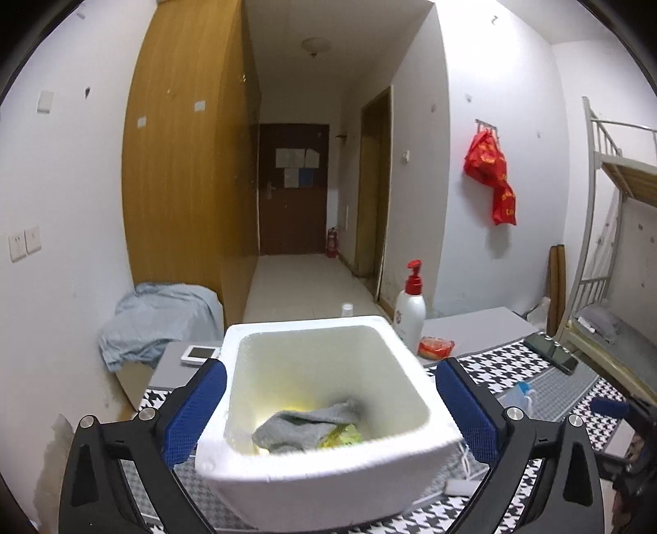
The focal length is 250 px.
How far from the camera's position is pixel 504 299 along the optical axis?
5.453 feet

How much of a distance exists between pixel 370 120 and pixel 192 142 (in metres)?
2.070

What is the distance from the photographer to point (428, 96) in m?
1.233

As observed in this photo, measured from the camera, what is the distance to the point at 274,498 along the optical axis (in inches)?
4.54

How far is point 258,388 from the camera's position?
260mm

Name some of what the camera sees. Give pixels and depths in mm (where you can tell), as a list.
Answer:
- tall wooden wardrobe (185, 164): 1038 mm
- grey sock (304, 427): 234 mm
- white foam box (329, 481): 115 mm
- phone (552, 351)
- dark door (294, 189): 3585 mm
- red packet (436, 347): 455 mm

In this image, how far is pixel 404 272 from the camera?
1.874 m

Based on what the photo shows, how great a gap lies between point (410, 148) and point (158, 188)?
1.674m

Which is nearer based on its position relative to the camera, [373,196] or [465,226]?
[465,226]

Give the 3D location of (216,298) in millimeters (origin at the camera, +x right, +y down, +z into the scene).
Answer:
(-627, 69, 1289)

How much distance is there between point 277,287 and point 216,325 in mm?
1476

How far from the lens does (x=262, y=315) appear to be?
7.012 ft

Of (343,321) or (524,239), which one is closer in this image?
(343,321)

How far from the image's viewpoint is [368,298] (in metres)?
2.516

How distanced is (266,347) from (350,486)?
6.53 inches

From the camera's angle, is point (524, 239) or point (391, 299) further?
point (391, 299)

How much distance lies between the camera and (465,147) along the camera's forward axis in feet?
3.847

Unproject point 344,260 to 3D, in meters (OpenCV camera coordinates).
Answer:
(0.199, -0.366, 3.602)
